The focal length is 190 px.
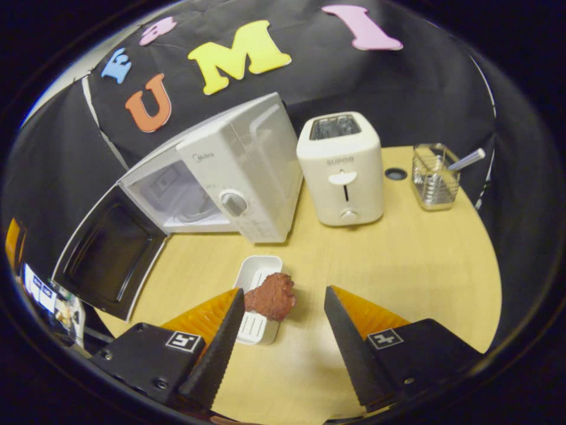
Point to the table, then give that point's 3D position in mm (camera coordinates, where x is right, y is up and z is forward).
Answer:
(415,260), at (205, -80, 229)

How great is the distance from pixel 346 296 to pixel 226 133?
0.740ft

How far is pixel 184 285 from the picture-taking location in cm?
36.3

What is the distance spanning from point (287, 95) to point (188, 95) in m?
0.39

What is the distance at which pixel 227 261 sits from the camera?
14.73 inches

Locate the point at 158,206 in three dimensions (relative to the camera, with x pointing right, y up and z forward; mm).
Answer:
(-383, 22, 496)

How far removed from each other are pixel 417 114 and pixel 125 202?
931mm

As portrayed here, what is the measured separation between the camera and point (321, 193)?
0.28 m

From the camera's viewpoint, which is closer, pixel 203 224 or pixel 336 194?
pixel 336 194

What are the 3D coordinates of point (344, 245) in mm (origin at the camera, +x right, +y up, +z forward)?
(103, -63, 301)

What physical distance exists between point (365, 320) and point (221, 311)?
87mm

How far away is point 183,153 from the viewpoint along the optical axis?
220mm

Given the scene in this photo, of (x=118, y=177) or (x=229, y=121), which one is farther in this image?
(x=118, y=177)

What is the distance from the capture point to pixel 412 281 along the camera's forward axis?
0.21 metres

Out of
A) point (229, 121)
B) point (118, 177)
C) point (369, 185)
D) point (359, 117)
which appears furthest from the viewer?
point (118, 177)

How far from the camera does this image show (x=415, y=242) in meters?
0.25

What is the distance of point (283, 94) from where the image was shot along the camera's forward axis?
1.640ft

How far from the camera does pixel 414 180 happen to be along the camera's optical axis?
30.7 centimetres
